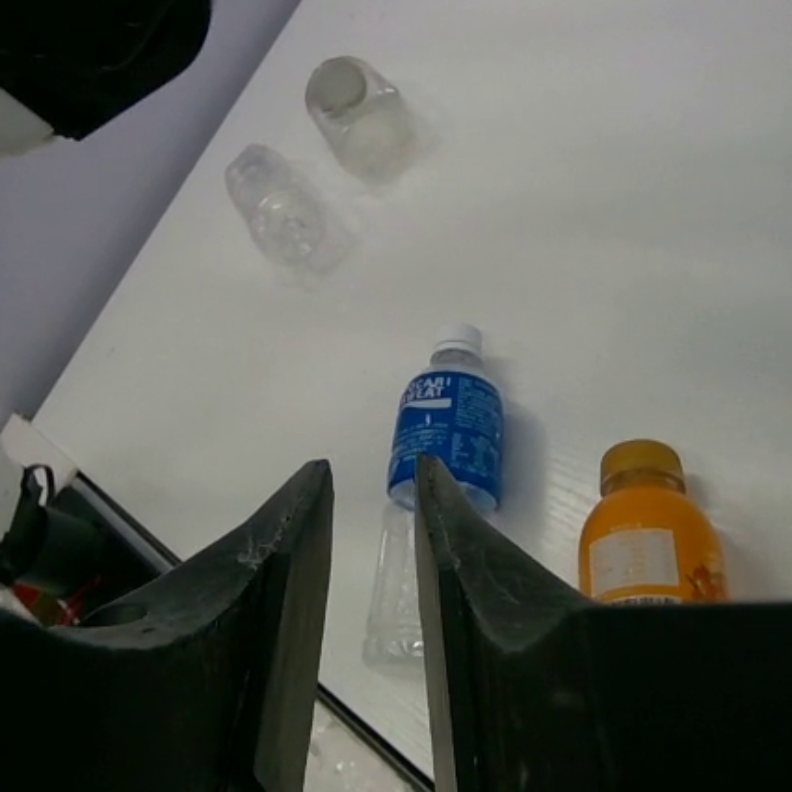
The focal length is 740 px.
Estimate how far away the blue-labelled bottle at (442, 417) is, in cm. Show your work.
Actual size ≈ 5.9 cm
Opposite edges: (398, 416), (502, 419)
Apparent size = √((502 - 398)² + (419 - 416)²) = 104 px
Depth = focal length × actual size / apparent size = 740 × 5.9 / 104 = 42.0 cm
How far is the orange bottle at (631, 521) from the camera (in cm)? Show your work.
Actual size ≈ 5.1 cm
Opposite edges: (586, 521), (707, 521)
Apparent size = 707 - 586 = 121 px
Depth = focal length × actual size / apparent size = 740 × 5.1 / 121 = 31.2 cm
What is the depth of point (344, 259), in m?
0.613
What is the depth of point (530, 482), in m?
0.420
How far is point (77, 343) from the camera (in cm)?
85.9
